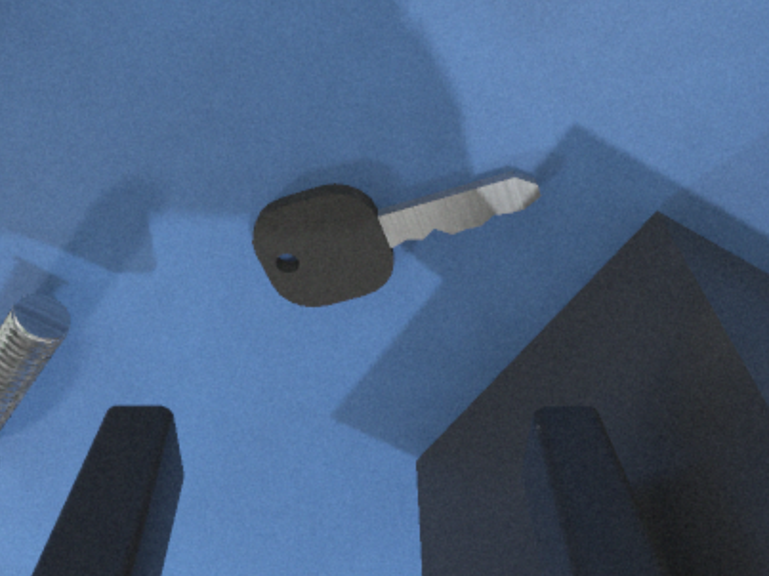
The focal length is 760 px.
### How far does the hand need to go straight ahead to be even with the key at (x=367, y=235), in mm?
Roughly 32 mm.

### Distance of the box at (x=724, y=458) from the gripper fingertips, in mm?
roughly 46 mm

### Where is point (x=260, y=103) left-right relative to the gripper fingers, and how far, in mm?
About 14 mm to the left, I think.

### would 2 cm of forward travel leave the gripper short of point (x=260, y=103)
Yes.

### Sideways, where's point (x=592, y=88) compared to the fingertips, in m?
Probably 0.035 m to the right.

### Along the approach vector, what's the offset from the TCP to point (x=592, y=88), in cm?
Still 3.5 cm.

